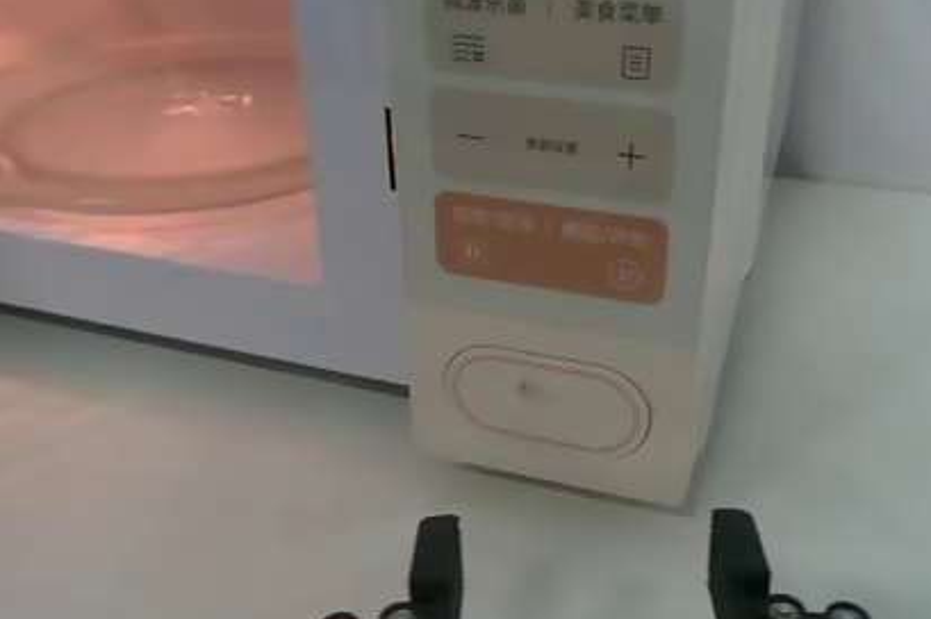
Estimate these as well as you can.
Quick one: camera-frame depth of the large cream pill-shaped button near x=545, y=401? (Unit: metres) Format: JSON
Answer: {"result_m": 0.241}
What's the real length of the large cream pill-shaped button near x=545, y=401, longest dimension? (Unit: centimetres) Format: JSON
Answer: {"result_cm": 5.7}
